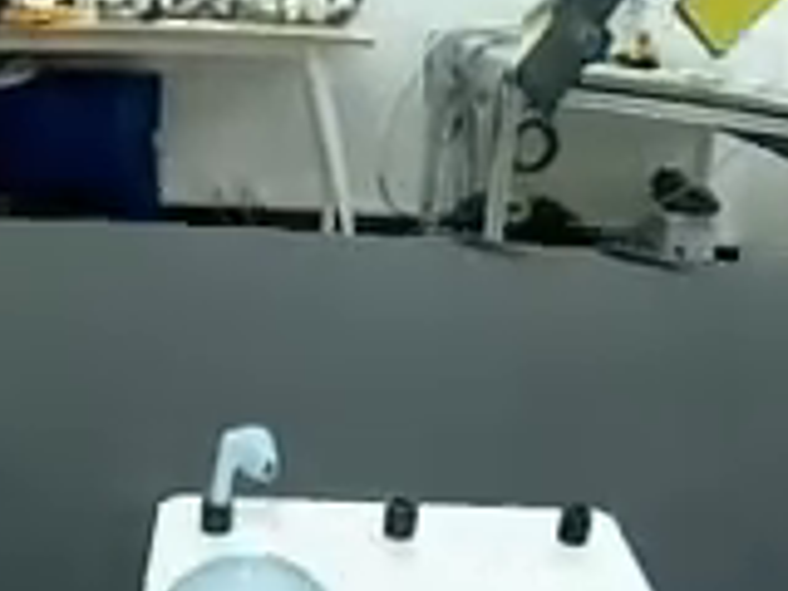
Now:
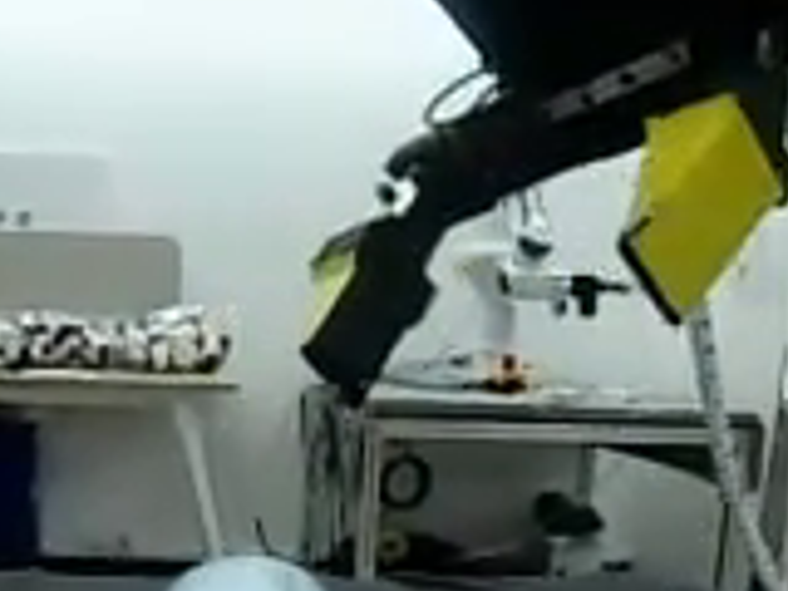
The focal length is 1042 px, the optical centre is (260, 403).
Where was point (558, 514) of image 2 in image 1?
[676, 193]
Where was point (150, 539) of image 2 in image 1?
[273, 187]
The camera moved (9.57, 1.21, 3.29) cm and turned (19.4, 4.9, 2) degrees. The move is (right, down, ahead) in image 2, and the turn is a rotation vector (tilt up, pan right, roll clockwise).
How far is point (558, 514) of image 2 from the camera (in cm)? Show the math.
In image 1: (676, 193)
Lens distortion: too large to triangulate
Depth by eye ≈ 301.2 cm
